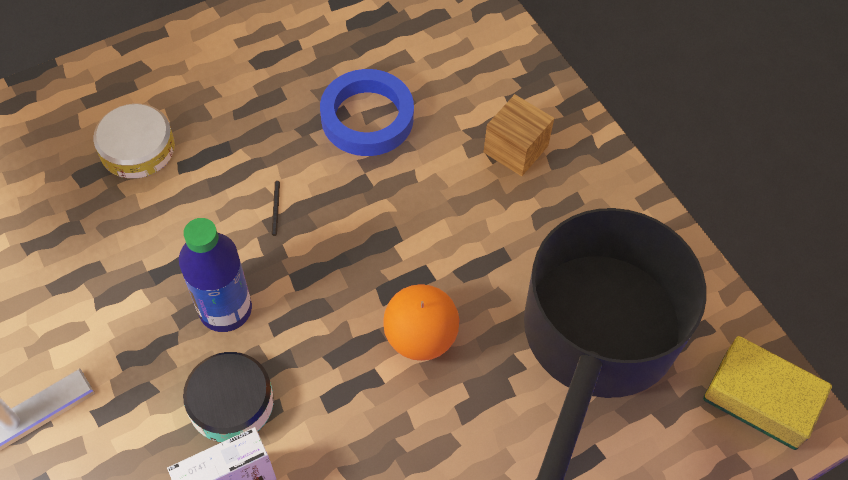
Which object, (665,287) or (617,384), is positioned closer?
(617,384)

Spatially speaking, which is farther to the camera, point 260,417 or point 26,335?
point 26,335

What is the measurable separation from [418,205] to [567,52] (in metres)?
1.165

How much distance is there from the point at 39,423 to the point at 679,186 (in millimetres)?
1394

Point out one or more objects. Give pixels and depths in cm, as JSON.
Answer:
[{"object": "sponge", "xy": [768, 393], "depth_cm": 100.2}]

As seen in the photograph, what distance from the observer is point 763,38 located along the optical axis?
2.238 m

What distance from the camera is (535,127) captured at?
3.730ft

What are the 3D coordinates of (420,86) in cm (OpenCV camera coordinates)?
(-0.4, -18.4, 123.0)

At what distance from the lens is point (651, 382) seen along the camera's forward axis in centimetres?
102.8

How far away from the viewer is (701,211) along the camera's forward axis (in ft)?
6.600

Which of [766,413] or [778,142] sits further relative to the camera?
[778,142]

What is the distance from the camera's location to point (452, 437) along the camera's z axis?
101.2cm

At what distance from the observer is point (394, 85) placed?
1.200 m

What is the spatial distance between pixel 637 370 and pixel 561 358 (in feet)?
0.242

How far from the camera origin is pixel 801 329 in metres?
1.888

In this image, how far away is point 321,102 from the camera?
1185 millimetres

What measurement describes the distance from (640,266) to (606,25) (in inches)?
49.56

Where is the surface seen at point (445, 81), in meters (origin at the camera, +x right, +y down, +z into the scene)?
(0.026, -0.191, 1.235)
